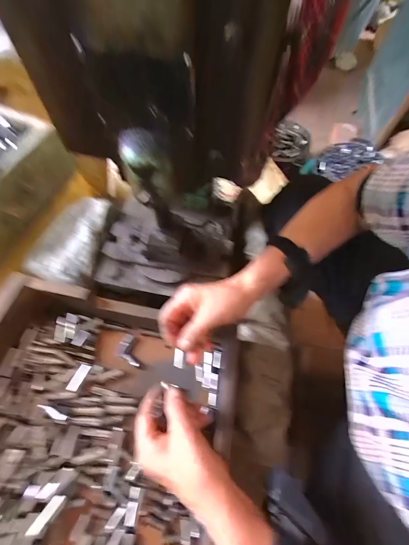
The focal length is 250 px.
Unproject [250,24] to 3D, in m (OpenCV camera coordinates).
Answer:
(0.028, -0.151, 0.150)

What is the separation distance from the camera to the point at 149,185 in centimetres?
25.5

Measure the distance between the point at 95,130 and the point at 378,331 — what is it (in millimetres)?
397

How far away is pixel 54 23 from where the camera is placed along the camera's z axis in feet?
0.569

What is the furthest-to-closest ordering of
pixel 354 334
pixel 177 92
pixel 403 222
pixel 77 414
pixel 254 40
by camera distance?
pixel 354 334
pixel 77 414
pixel 403 222
pixel 177 92
pixel 254 40

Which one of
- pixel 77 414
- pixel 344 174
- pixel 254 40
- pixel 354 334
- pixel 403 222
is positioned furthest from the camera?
pixel 344 174

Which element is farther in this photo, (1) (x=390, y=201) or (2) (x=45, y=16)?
(1) (x=390, y=201)

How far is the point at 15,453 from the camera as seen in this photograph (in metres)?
0.293

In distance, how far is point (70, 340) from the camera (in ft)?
1.225

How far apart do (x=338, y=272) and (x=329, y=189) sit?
0.601 feet

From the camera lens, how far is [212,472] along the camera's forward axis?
0.227 metres

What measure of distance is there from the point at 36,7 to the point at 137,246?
0.934 ft

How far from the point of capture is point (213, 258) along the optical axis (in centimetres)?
41.8

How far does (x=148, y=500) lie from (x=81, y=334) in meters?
0.233

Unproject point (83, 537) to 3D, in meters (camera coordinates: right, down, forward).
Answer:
(-0.135, 0.297, 0.277)

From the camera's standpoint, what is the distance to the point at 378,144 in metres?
1.206

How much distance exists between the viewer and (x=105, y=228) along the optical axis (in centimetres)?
44.5

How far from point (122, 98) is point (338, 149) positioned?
0.869 meters

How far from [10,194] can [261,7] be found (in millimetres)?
493

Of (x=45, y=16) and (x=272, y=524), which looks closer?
(x=45, y=16)

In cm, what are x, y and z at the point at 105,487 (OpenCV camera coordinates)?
(-12.1, 26.3, 30.2)

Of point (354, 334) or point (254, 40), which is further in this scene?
point (354, 334)

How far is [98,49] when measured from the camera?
18.1cm
